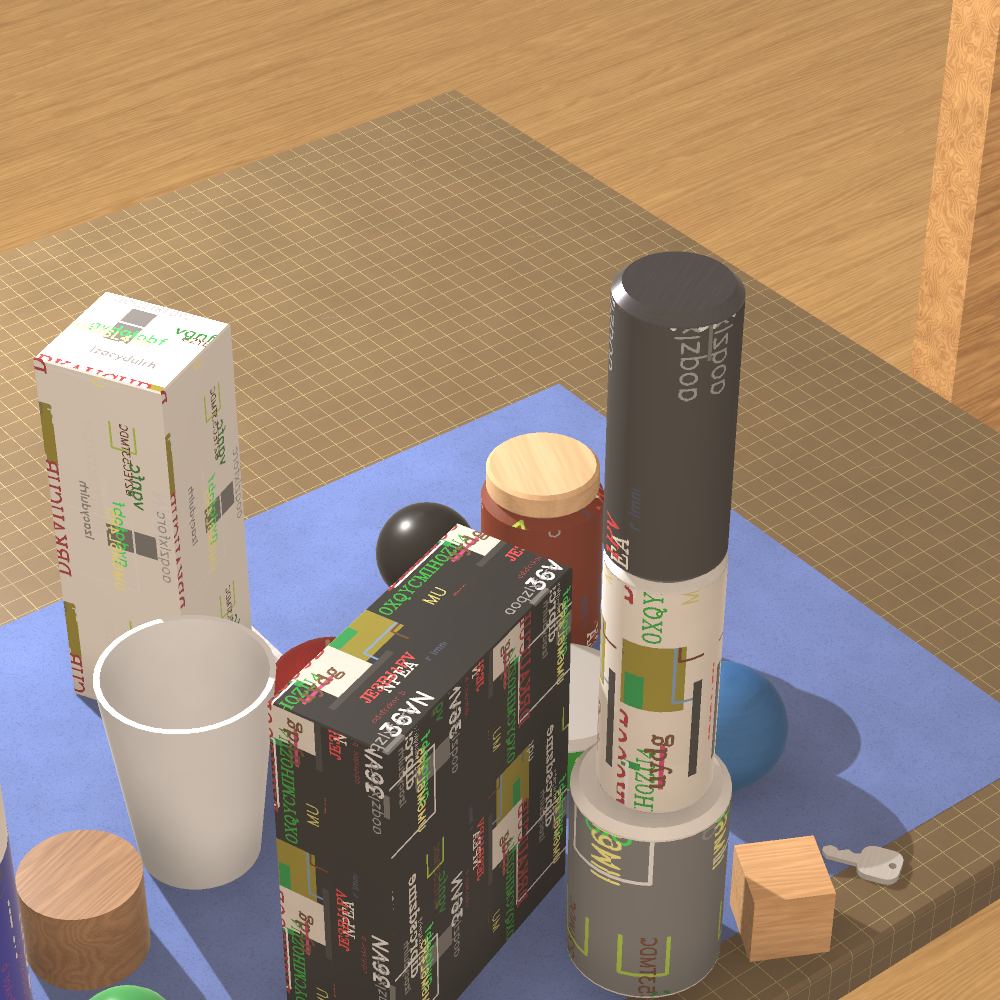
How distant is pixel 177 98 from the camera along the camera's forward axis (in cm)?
383.1

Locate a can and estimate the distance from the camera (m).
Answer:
(659, 687), 1.131 m

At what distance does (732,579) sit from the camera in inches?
58.75

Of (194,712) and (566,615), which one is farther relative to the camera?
(194,712)

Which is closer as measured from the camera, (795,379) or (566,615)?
(566,615)

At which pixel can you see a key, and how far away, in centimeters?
(869, 862), 130.7 centimeters

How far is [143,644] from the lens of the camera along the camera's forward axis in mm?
1282

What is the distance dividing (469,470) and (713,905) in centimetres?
42.7

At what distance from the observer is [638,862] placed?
1.182 m

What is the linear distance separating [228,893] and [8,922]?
197mm

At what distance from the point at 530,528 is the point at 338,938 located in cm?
27.9

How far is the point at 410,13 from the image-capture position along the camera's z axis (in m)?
4.052

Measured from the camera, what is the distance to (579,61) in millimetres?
3927

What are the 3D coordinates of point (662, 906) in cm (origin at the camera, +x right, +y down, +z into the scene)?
(7.4, 18.5, 119.8)

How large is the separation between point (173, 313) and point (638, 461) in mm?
343

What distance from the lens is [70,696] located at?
141.0 centimetres

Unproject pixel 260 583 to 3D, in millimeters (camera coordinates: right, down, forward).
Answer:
(-135, 47, 1488)

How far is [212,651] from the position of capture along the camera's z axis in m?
1.292

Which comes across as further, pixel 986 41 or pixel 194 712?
pixel 986 41
